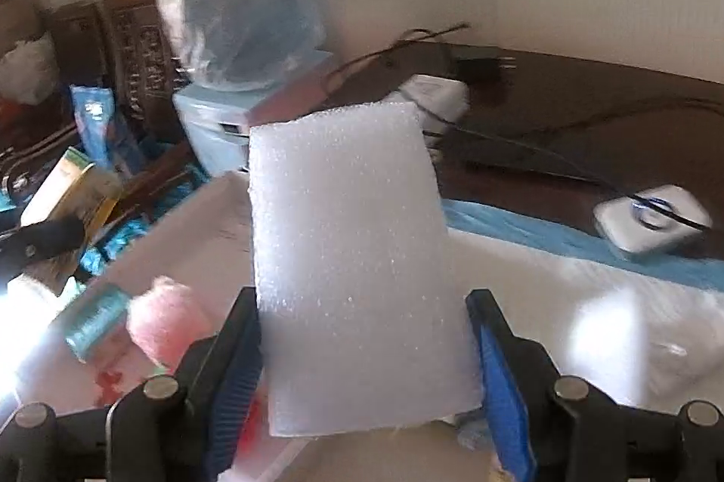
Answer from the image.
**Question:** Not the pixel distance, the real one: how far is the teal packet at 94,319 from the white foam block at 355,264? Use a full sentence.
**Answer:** The distance separating the teal packet at 94,319 and the white foam block at 355,264 is roughly 0.325 metres.

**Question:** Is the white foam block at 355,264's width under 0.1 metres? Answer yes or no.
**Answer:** Yes.

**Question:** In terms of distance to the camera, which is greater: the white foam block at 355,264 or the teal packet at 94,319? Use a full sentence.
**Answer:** Between the white foam block at 355,264 and the teal packet at 94,319, the more distant from the lens is the teal packet.

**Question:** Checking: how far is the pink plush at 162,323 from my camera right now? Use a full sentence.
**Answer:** The distance between the camera and the pink plush at 162,323 comes out to 0.303 metres.

